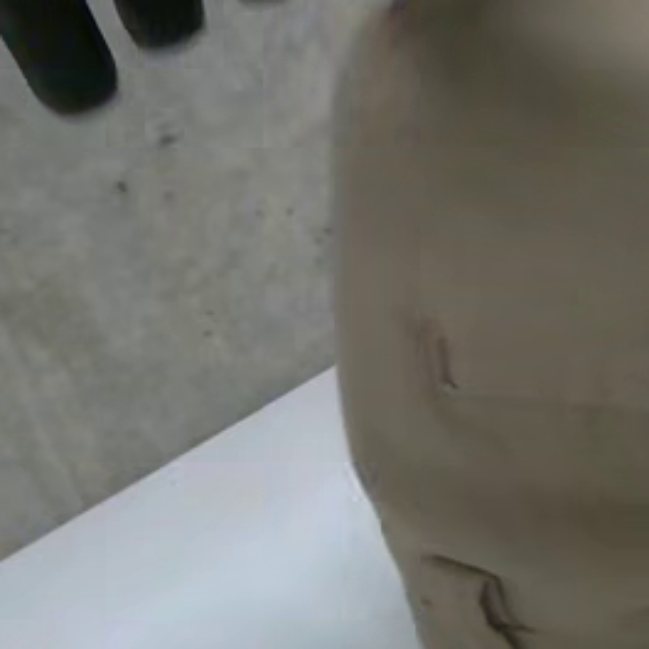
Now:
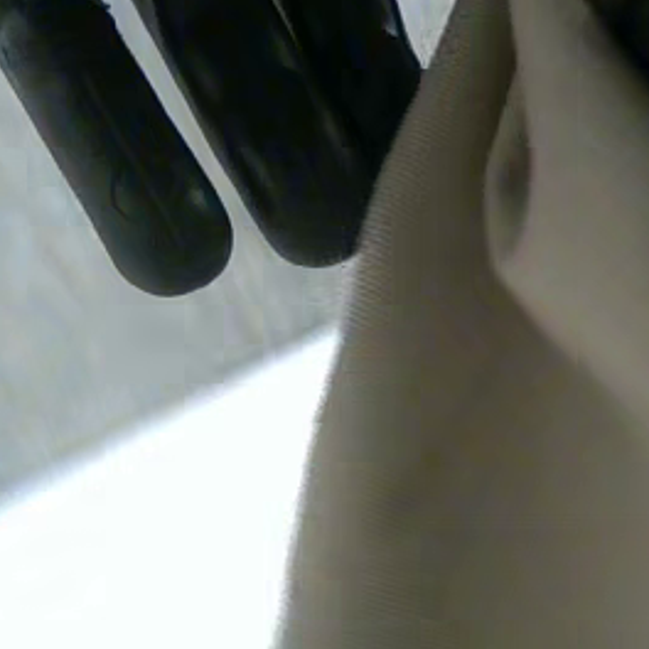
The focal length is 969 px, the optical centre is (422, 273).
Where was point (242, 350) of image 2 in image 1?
[29, 504]
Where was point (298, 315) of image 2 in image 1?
[113, 449]
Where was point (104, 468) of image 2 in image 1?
out of view
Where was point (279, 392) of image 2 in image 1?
[87, 553]
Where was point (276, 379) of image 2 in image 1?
[83, 538]
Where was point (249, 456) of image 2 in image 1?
[40, 647]
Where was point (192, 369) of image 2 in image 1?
out of view
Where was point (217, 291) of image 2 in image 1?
out of view
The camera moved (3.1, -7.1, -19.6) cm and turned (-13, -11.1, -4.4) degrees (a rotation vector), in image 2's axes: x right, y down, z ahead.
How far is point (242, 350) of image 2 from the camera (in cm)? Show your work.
Same point in image 1: (29, 504)
Lens distortion: small
Without the rotation = (29, 504) rotated by (13, 11.1, 4.4) degrees = (234, 252)
Shift in y = 252 - 350 = -98 px
Pixels from centre = 252 - 273 = -21 px
Depth = (focal length * move down - pixels from centre * move ahead) / shift = (969 * (-7.1) - (-21) * (-19.6)) / (-98) = (-6879.9 - 411.6) / (-98) = -7291.5 / (-98) = 74.4 cm
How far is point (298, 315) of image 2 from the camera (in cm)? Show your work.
Same point in image 1: (113, 449)
Lens distortion: small
Without the rotation = (113, 449) rotated by (13, 11.1, 4.4) degrees = (310, 208)
Shift in y = 208 - 315 = -107 px
Pixels from centre = 208 - 273 = -65 px
Depth = (focal length * move down - pixels from centre * move ahead) / shift = (969 * (-7.1) - (-65) * (-19.6)) / (-107) = (-6879.9 - 1274) / (-107) = -8153.9 / (-107) = 76.2 cm
